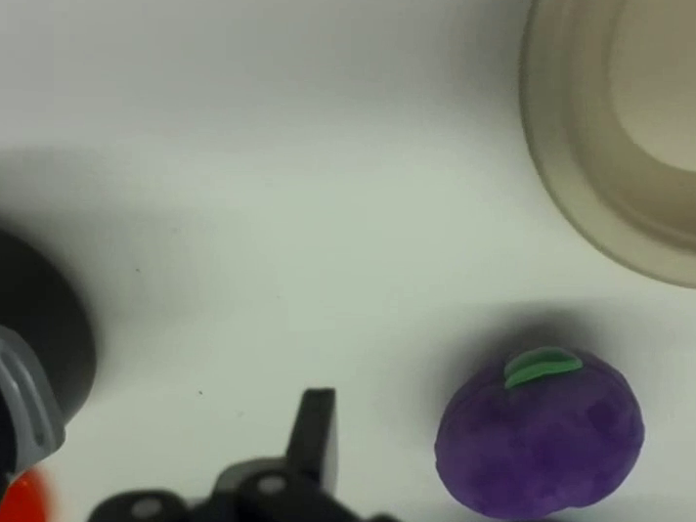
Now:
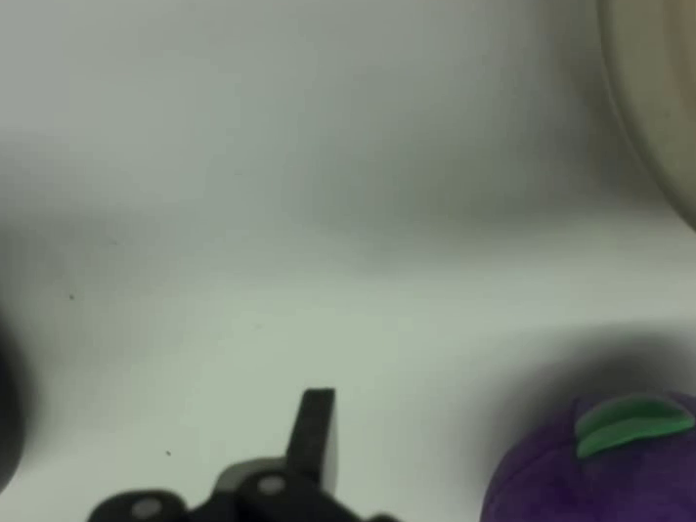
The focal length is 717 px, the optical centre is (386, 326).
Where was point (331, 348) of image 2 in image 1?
[332, 314]
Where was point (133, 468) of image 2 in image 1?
[172, 405]
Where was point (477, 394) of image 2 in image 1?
[438, 351]
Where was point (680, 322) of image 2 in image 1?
[582, 302]
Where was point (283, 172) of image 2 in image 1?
[306, 185]
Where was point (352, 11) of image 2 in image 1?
[361, 77]
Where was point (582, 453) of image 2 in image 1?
[508, 386]
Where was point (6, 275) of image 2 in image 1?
[90, 251]
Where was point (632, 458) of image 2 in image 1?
[541, 389]
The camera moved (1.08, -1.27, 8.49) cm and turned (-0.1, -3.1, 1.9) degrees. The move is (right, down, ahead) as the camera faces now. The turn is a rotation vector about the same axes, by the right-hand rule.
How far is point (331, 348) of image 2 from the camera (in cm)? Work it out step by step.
In image 1: (332, 314)
Lens distortion: small
With the camera's turn undone = (332, 314) rotated by (0.1, 3.1, -1.9) degrees = (370, 314)
Shift in x = 370 - 331 = 39 px
Pixels from centre = 370 - 386 = -16 px
Depth = (focal length × move right - pixels from centre × move ahead) / shift = (717 × 1.08 - (-16) × 8.49) / 39 = (774.36 - (-135.84)) / 39 = 910.2 / 39 = 23.3 cm
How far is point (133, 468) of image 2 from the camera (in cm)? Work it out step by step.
In image 1: (172, 405)
Lens distortion: small
With the camera's turn undone = (172, 405) rotated by (0.1, 3.1, -1.9) degrees = (216, 409)
Shift in x = 216 - 133 = 83 px
Pixels from centre = 216 - 386 = -170 px
Depth = (focal length × move right - pixels from centre × move ahead) / shift = (717 × 1.08 - (-170) × 8.49) / 83 = (774.36 - (-1443.3)) / 83 = 2217.66 / 83 = 26.7 cm
